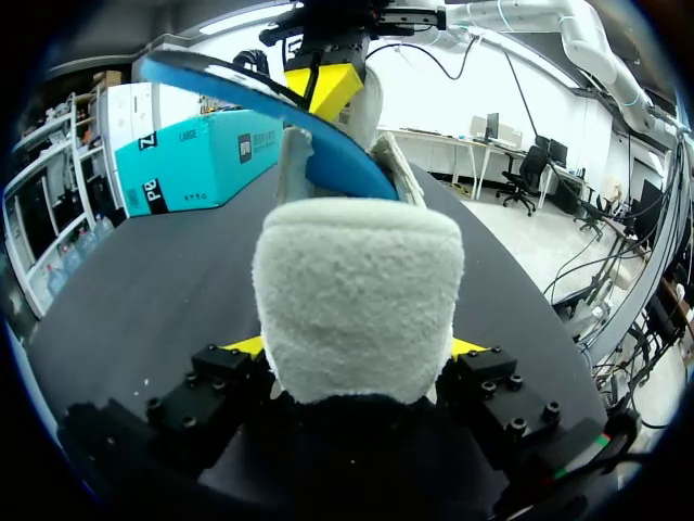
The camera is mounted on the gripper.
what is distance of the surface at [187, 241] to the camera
approximately 24.1 centimeters
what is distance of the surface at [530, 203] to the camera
approximately 247.8 centimeters
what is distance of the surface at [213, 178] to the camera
approximately 29.7 centimeters
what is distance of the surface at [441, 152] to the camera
approximately 295.4 centimeters
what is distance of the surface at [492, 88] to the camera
approximately 225.7 centimeters
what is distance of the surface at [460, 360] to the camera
approximately 7.0 centimeters
